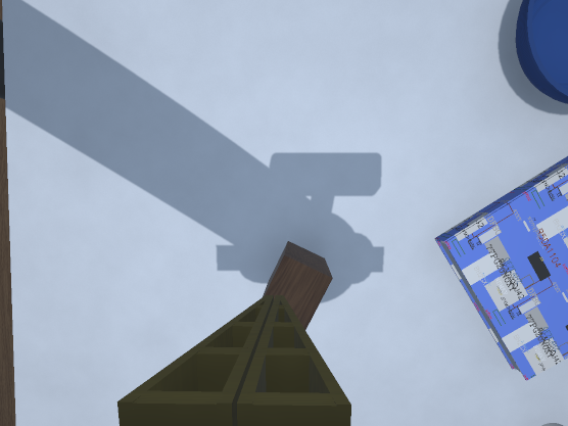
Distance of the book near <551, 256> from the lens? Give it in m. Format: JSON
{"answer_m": 0.161}
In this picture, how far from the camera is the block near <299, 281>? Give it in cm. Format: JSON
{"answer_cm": 14.2}
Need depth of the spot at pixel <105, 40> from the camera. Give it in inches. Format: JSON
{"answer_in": 7.4}
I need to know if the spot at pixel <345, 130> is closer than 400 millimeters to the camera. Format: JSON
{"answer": true}
